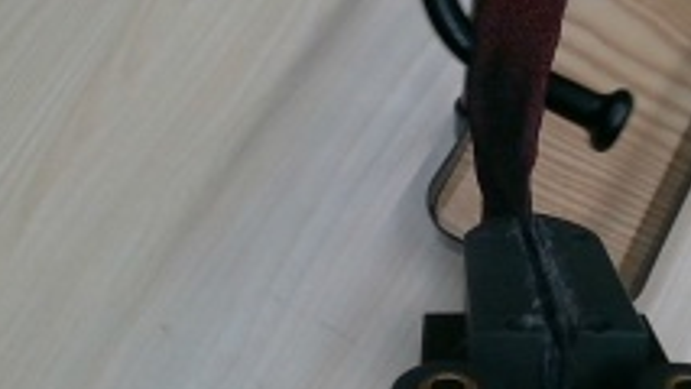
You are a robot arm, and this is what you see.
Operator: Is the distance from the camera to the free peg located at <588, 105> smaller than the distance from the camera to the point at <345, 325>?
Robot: Yes.
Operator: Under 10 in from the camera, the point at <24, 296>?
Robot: No.
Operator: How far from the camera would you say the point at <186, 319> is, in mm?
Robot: Around 332 mm.
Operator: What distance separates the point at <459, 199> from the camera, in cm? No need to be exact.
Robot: Around 32 cm.
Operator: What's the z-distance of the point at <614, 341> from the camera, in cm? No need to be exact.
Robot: Around 8 cm.
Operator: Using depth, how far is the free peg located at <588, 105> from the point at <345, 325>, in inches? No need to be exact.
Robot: Around 8 in.
